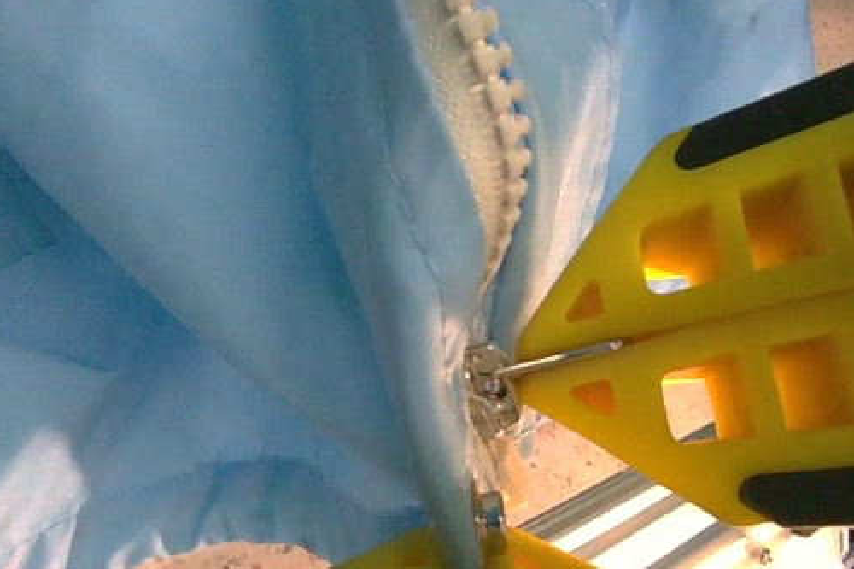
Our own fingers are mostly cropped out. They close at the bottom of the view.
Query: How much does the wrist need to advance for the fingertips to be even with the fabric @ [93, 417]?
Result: Something like 8.5 cm.
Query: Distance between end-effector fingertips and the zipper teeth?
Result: I estimate 7.6 cm.
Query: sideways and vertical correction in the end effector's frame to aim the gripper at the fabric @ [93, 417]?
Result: You'd move 10.6 cm left and 3.6 cm down.
